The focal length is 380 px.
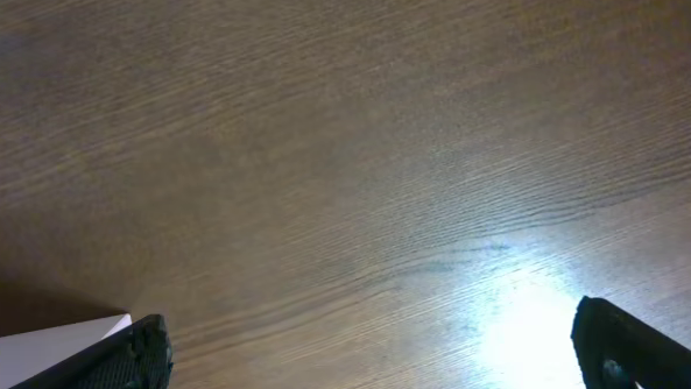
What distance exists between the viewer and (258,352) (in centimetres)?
30.9

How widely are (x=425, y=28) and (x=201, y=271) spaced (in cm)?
24.9

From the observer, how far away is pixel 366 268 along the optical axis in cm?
30.3

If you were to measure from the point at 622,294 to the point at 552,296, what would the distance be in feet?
0.213

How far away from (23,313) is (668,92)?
53.1 centimetres

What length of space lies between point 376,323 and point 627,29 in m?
0.301

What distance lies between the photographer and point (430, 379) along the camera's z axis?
1.064 feet

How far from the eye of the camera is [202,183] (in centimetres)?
28.2

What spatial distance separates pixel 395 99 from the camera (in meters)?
0.281

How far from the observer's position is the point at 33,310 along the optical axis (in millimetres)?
291

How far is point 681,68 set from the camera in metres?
0.290

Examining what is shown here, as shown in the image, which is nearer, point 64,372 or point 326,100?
point 64,372

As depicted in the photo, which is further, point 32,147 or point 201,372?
point 201,372

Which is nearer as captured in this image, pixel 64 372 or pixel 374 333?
pixel 64 372

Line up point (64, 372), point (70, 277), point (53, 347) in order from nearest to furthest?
point (64, 372) → point (53, 347) → point (70, 277)

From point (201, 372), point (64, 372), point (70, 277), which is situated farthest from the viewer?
point (201, 372)

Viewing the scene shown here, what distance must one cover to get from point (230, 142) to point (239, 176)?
26mm

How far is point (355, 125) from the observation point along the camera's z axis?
0.282 metres

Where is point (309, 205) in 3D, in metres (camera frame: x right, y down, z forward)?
(-0.027, 0.008, 0.291)

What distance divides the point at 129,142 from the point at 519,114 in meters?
0.291

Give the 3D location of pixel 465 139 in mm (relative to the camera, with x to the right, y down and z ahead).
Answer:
(92, -43, 289)

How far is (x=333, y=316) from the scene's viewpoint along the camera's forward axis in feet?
1.010

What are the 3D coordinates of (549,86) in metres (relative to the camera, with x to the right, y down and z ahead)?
(0.157, -0.083, 0.286)
